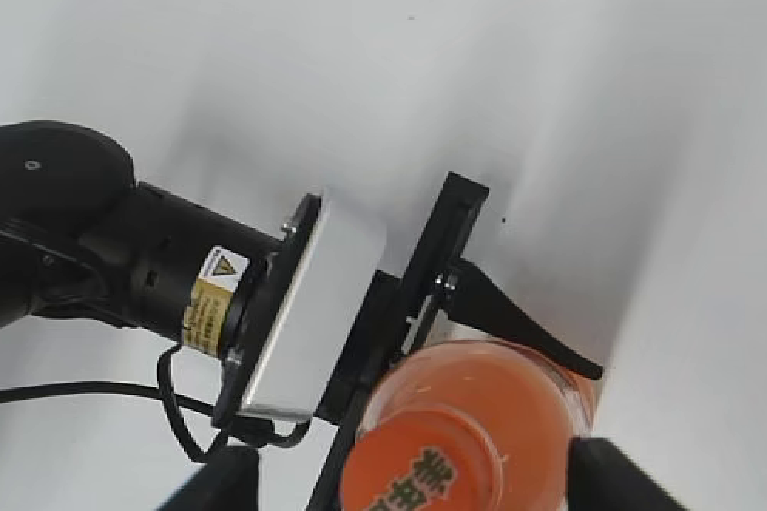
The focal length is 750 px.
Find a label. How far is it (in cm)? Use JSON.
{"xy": [224, 267], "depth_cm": 34.7}
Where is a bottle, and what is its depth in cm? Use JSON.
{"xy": [454, 470], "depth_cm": 17.8}
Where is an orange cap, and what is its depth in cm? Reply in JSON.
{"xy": [415, 491], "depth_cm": 17.9}
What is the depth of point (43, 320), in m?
0.497
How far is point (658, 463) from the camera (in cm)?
41.6
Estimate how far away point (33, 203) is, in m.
0.312
